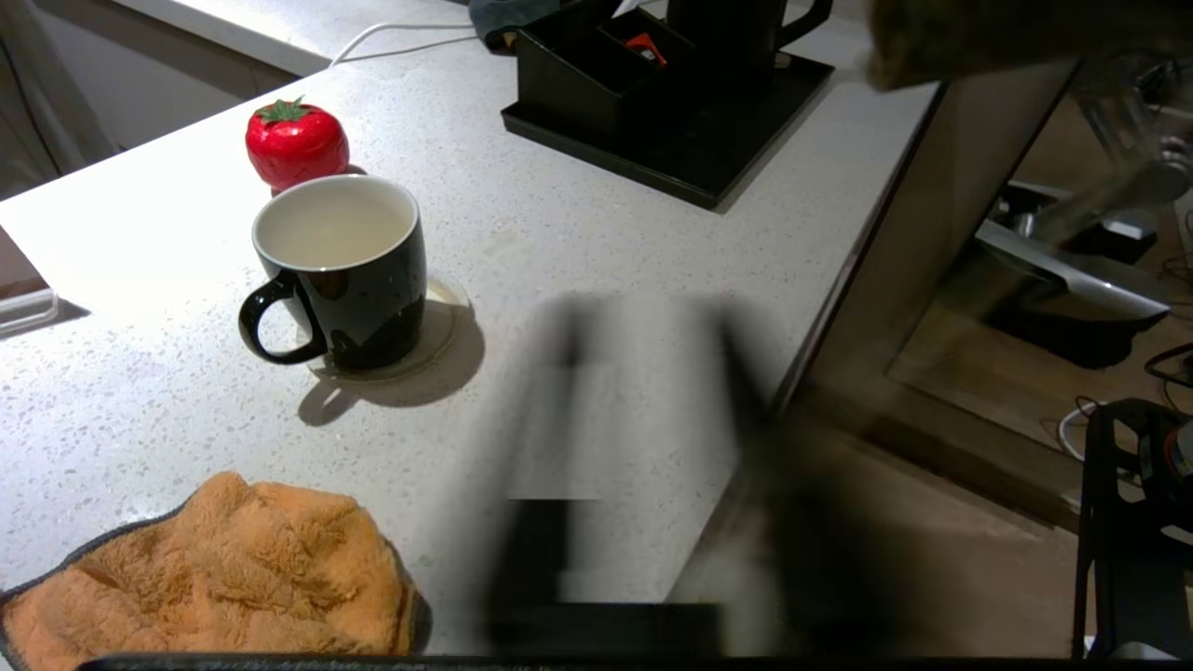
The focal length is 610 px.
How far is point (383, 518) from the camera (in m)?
0.33
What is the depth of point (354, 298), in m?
0.35
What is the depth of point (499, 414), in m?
0.39
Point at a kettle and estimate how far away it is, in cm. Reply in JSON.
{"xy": [736, 38], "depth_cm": 65.6}
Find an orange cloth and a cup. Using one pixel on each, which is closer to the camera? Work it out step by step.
Orange cloth: pixel (215, 579), depth ≈ 27.0 cm
Cup: pixel (340, 271), depth ≈ 32.9 cm
Depths: 27.0 < 32.9
Closer to the camera: orange cloth
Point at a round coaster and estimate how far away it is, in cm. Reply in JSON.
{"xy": [438, 321], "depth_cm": 43.5}
